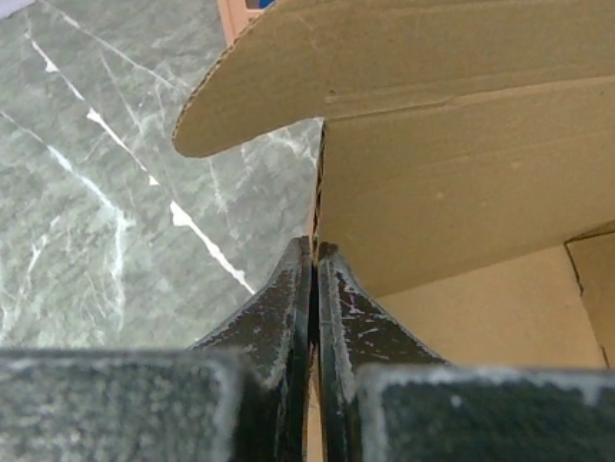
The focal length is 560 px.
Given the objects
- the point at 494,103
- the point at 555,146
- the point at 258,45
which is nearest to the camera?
the point at 258,45

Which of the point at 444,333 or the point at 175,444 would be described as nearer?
the point at 175,444

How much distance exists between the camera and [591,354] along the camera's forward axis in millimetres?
286

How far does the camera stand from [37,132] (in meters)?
0.418

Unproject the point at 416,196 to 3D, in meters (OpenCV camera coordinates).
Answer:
(0.037, -0.012, 0.186)

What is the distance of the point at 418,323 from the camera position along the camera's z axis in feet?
0.872

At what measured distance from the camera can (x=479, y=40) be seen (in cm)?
12.8

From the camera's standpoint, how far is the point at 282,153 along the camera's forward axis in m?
0.396

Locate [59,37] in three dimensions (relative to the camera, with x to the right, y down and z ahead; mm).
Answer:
(-212, -166, 472)

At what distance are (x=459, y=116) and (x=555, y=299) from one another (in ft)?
0.574

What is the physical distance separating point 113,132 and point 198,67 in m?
0.086

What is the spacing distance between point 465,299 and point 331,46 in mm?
190

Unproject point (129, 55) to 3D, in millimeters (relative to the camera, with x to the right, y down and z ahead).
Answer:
(-147, -146, 456)

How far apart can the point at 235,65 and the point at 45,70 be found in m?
0.408

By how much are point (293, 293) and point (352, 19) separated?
56 mm

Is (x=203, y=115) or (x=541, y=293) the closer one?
(x=203, y=115)

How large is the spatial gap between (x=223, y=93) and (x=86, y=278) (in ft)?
0.896

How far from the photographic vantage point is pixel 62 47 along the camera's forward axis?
464 millimetres

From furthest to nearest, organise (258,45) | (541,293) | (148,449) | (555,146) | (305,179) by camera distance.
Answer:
1. (305,179)
2. (541,293)
3. (555,146)
4. (258,45)
5. (148,449)

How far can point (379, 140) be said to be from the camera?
150mm

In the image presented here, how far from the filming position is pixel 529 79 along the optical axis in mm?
149

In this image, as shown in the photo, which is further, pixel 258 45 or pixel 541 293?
pixel 541 293

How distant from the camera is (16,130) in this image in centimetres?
42.0
